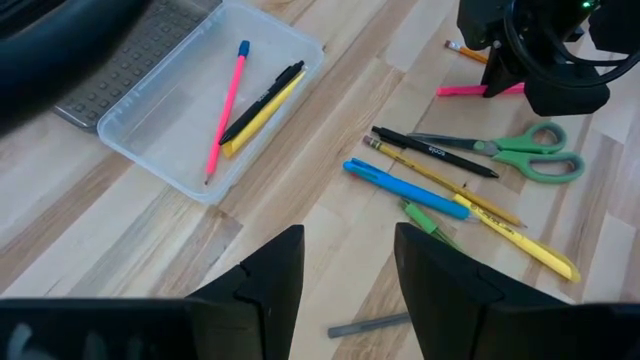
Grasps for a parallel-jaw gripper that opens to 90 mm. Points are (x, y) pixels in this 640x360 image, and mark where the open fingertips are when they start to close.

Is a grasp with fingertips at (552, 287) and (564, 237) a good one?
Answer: No

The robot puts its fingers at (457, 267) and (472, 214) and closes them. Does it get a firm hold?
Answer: No

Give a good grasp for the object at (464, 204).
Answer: [[454, 229], [467, 190]]

